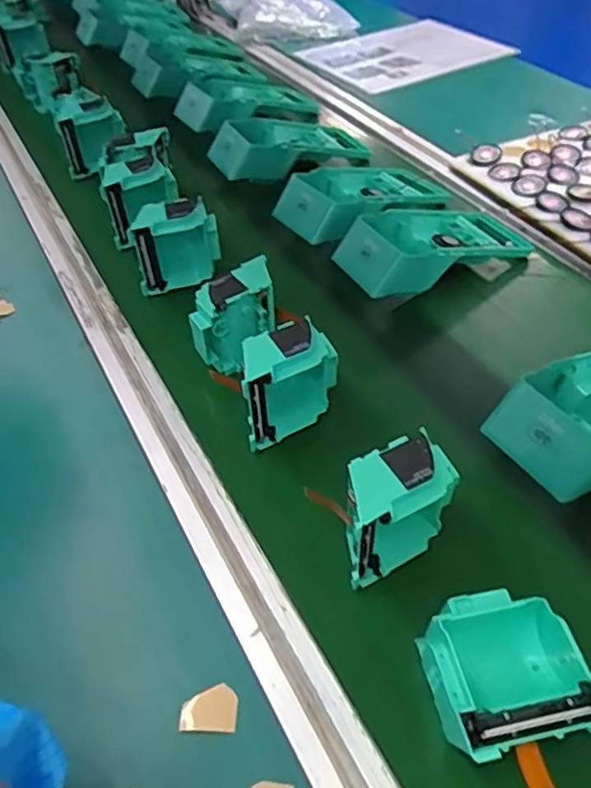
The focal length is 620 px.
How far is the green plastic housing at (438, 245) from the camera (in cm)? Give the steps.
Edge pixels: (331, 259), (530, 243)
Actual size ≈ 19.3 cm
Size in the image = √((530 - 331)² + (259 - 243)²) = 200 px
Depth = focal length · actual size / size in the image = 620 · 19.3 / 200 = 59.8 cm
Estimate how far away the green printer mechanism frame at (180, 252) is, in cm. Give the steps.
Edge pixels: (165, 202), (184, 288)
Actual size ≈ 8.4 cm
Size in the image = √((184 - 165)² + (288 - 202)²) = 88 px
Depth = focal length · actual size / size in the image = 620 · 8.4 / 88 = 59.2 cm
